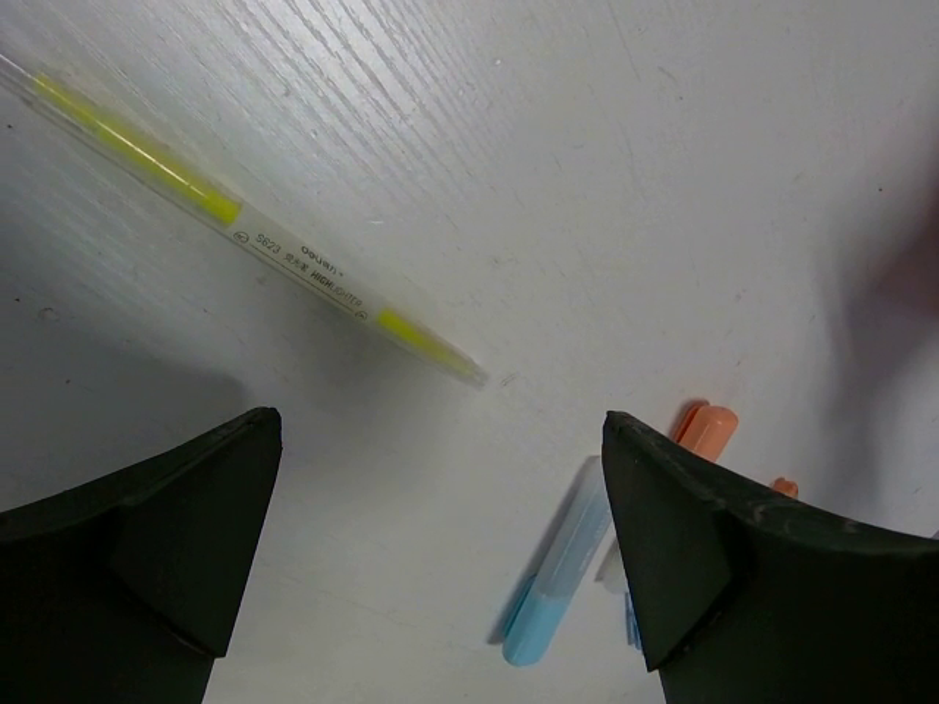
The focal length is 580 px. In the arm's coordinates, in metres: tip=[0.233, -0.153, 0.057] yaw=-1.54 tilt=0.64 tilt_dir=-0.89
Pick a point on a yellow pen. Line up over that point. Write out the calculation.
Yellow pen: pixel (106, 132)
Spot straight below the gripper: (370, 350)
Gap right in the picture ≈ -0.056 m
Gap up in the picture ≈ 0.070 m
Picture right, in the arm's axes = (cos(yaw), sin(yaw)) = (cos(-1.54), sin(-1.54)) = (0.031, -1.000)
Picture up, in the arm's axes = (-sin(yaw), cos(yaw)) = (1.000, 0.031)
Move = gap right × picture right + gap up × picture up = -0.056 × (0.031, -1.000) + 0.070 × (1.000, 0.031) = (0.068, 0.058) m
New position = tip + move = (0.233, -0.153) + (0.068, 0.058) = (0.301, -0.095) m
Distance to move = √(0.068² + 0.058²) = 0.089 m
Lined up to begin with (within 0.02 m)? 0.089 ≥ 0.02, so no
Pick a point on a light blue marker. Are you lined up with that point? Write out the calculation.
Light blue marker: pixel (536, 616)
Spot straight below the gripper: (370, 350)
Gap right in the picture ≈ 0.066 m
Gap up in the picture ≈ -0.158 m
Picture right, in the arm's axes = (cos(yaw), sin(yaw)) = (cos(-1.54), sin(-1.54)) = (0.031, -1.000)
Picture up, in the arm's axes = (-sin(yaw), cos(yaw)) = (1.000, 0.031)
Move = gap right × picture right + gap up × picture up = 0.066 × (0.031, -1.000) + (-0.158) × (1.000, 0.031) = (-0.156, -0.071) m
New position = tip + move = (0.233, -0.153) + (-0.156, -0.071) = (0.077, -0.224) m
Distance to move = √((-0.156)² + (-0.071)²) = 0.171 m
Lined up (within 0.02 m)? 0.171 ≥ 0.02, so no
